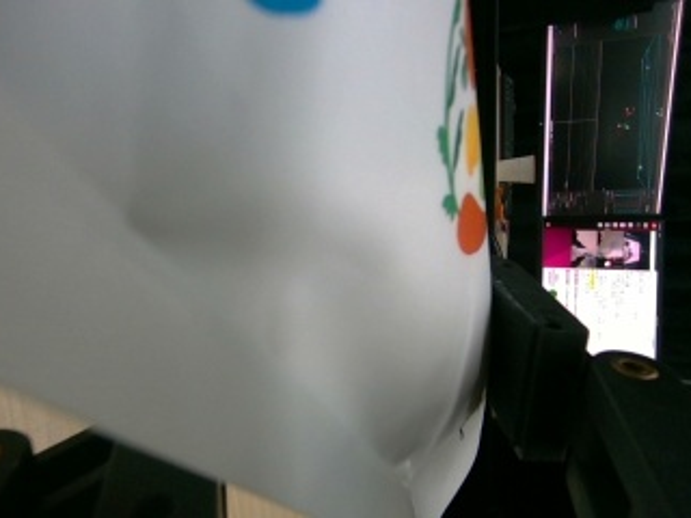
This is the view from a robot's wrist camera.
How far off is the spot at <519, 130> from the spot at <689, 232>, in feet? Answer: 2.7 feet
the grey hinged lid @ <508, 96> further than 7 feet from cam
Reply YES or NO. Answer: not in view
